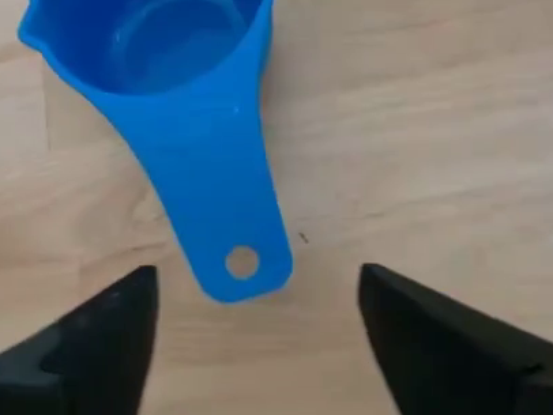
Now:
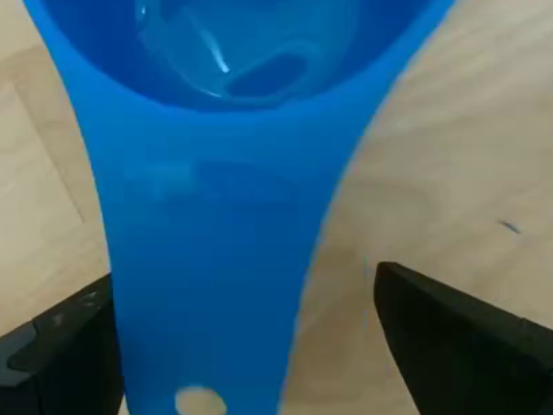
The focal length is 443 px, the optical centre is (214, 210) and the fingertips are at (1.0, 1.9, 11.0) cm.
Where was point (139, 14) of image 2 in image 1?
[114, 41]
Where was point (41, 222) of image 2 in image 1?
[22, 144]
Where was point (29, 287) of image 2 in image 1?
[1, 179]
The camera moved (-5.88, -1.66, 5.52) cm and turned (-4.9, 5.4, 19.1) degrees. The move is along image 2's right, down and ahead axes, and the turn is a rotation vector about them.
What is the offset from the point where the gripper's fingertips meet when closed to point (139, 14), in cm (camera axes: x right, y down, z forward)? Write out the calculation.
Same point in image 1: (114, 41)
Lens distortion: small
Without the rotation = (114, 41) rotated by (4.9, -5.4, -19.1) degrees = (5, 43)
Disparity in x = 5 - 139 = -134 px
Pixels from centre = 5 - 214 = -209 px
Depth = (focal length × move right - pixels from centre × move ahead) / disparity = (443 × (-5.88) - (-209) × 5.52) / (-134) = (-2604.84 - (-1153.68)) / (-134) = -1451.16 / (-134) = 10.8 cm
Right of the camera = (x - centre x) × depth / focal length = (139 - 214) × 10.8 / 443 = -1.8 cm
Down from the camera = (y - centre y) × depth / focal length = (14 - 210) × 10.8 / 443 = -4.8 cm
From the fingertips = (right, down, depth) - fingertips = (-1.8, -4.8, 10.8) - (1.0, 1.9, 11.0) = (-2.8, -6.7, -0.2) cm
If I closed now, would that point be between the fingertips? no
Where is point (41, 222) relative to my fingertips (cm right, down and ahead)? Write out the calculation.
Same point in image 1: (22, 144)
Lens distortion: small
Without the rotation = (22, 144) rotated by (4.9, -5.4, -19.1) degrees = (-50, 179)
Disparity in x = -50 - 41 = -91 px
Pixels from centre = -50 - 214 = -264 px
Depth = (focal length × move right - pixels from centre × move ahead) / disparity = (443 × (-5.88) - (-264) × 5.52) / (-91) = (-2604.84 - (-1457.28)) / (-91) = -1147.56 / (-91) = 12.6 cm
Right of the camera = (x - centre x) × depth / focal length = (41 - 214) × 12.6 / 443 = -4.9 cm
Down from the camera = (y - centre y) × depth / focal length = (222 - 210) × 12.6 / 443 = 0.3 cm
From the fingertips = (right, down, depth) - fingertips = (-4.9, 0.3, 12.6) - (1.0, 1.9, 11.0) = (-5.9, -1.6, 1.6) cm
If I closed now, would that point be between the fingertips? no
